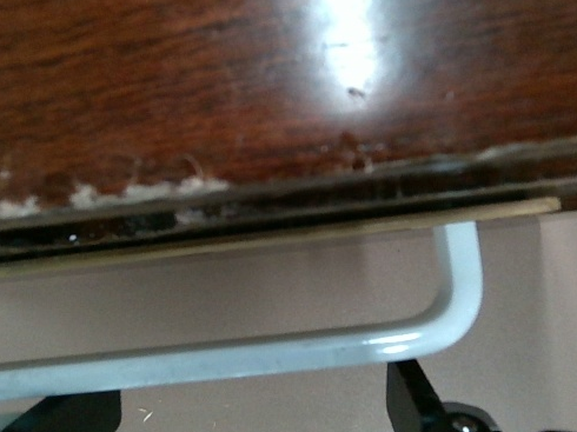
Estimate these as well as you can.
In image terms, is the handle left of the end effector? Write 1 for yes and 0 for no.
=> 0
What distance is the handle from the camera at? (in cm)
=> Approx. 10.8 centimeters.
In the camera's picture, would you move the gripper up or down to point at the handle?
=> Up.
